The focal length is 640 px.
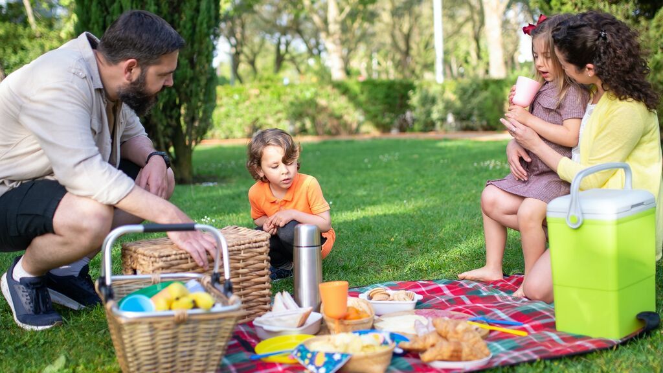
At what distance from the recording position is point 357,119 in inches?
709

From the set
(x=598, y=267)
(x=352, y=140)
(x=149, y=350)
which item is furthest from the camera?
(x=352, y=140)

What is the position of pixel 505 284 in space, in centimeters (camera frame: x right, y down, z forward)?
(93, 52, 343)

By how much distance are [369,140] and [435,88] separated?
320 centimetres

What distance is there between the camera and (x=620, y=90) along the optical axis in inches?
112

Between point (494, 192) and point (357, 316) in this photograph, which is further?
point (494, 192)

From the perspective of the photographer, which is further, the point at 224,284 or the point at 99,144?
the point at 99,144

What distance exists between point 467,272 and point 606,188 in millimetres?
975

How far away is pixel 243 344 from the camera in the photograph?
2631 millimetres

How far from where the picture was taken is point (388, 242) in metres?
4.58

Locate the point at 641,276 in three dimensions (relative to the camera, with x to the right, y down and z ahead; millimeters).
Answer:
(1278, 373, 2658)

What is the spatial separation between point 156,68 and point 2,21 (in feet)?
61.4

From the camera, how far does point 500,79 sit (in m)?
17.1

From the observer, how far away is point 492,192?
11.3 ft

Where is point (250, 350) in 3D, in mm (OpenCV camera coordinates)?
(-321, 654, 2566)

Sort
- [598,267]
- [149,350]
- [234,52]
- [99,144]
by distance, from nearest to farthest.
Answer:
1. [149,350]
2. [598,267]
3. [99,144]
4. [234,52]

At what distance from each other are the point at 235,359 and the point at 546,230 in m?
1.82

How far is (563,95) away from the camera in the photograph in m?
3.27

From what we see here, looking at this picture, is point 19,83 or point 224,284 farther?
point 19,83

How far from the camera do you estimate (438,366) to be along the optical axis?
2.33 m

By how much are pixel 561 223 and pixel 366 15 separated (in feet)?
102

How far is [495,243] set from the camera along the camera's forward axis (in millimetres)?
3537

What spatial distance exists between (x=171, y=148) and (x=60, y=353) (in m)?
6.86
